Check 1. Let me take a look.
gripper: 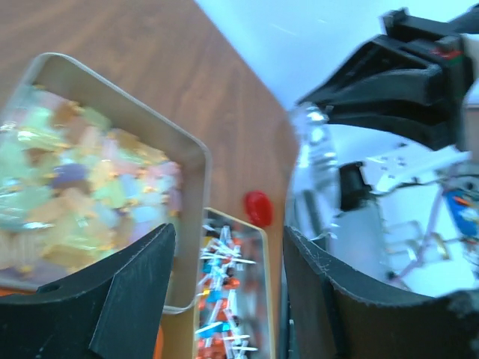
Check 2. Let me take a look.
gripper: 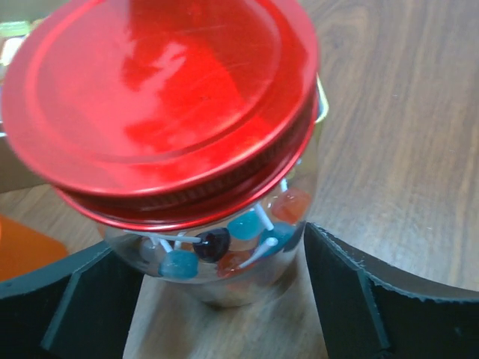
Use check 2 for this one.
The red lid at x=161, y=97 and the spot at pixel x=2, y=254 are 12.0 cm apart.
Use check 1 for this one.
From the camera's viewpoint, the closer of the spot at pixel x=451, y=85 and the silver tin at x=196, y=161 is the spot at pixel x=451, y=85.
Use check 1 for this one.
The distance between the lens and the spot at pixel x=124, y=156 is 31.1 cm.
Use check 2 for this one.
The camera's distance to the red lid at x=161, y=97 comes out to 6.0 cm.
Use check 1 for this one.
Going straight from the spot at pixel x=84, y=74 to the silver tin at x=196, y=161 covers 14.6 cm.
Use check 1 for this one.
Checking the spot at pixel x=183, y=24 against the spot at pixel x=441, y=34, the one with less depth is the spot at pixel x=441, y=34.
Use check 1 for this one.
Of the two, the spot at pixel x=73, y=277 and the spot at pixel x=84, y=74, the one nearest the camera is the spot at pixel x=73, y=277.
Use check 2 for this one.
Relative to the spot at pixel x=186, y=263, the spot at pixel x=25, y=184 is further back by 11.9 cm.
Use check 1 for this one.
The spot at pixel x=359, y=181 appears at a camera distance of 53.5 cm.
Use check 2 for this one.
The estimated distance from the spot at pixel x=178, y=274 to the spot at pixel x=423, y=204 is 15.9 cm.
